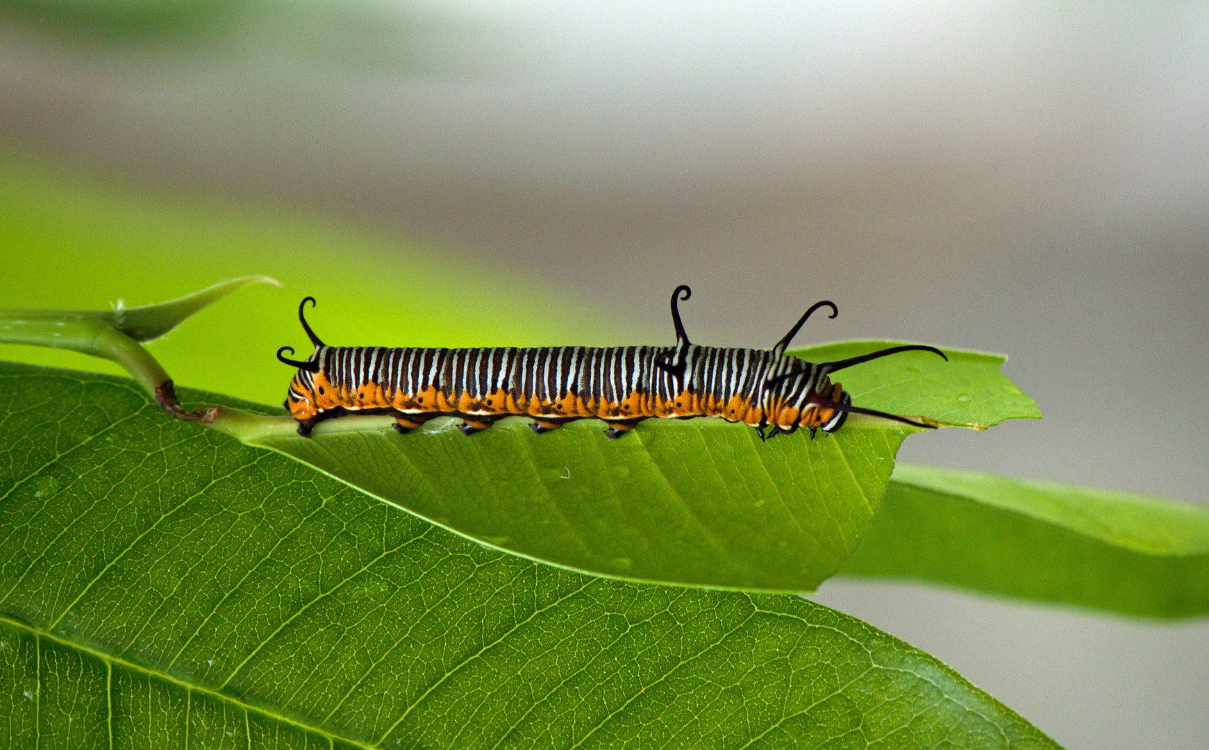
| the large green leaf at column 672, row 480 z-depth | 8.9 cm |
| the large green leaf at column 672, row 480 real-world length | 6.2 cm |
